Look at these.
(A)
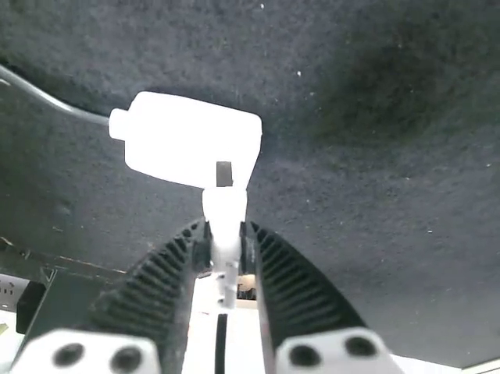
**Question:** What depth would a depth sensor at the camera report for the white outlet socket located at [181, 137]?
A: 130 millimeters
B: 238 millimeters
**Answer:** A

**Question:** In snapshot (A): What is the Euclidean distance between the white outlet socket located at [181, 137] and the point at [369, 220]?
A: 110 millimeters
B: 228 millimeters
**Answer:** A

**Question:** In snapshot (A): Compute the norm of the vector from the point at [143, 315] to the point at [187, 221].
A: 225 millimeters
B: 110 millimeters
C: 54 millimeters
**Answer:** B

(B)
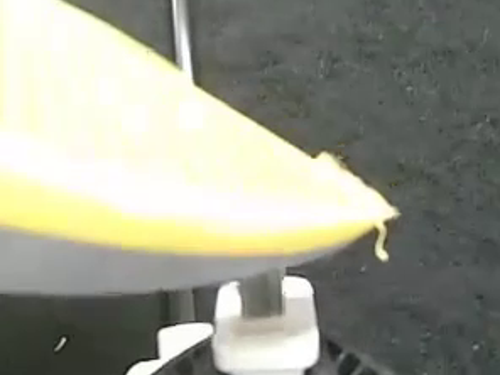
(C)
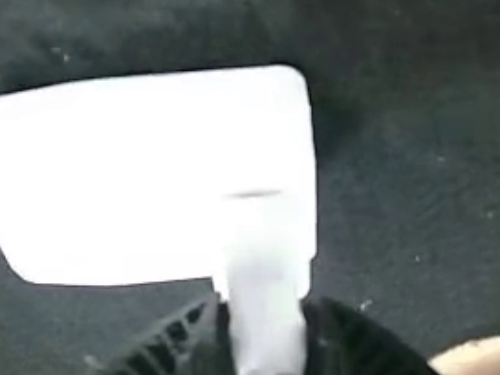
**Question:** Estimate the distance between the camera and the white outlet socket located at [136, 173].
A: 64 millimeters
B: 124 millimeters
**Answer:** B

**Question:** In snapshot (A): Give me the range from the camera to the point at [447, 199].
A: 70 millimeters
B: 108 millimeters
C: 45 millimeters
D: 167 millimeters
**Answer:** D

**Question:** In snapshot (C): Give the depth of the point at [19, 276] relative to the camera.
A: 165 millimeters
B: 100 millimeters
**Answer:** A

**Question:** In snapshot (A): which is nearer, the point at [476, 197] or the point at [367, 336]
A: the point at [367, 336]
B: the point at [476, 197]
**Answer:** A

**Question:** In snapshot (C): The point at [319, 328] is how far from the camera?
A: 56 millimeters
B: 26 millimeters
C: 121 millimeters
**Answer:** C

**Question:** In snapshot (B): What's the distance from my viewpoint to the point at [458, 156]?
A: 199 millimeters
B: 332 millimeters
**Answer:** A

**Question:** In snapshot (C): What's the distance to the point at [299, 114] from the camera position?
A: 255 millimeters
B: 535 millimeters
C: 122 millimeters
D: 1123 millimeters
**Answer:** C

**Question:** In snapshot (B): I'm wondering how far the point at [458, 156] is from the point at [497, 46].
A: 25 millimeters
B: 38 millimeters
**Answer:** B

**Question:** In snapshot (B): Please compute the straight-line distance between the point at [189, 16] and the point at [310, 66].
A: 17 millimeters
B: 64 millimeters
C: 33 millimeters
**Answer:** C

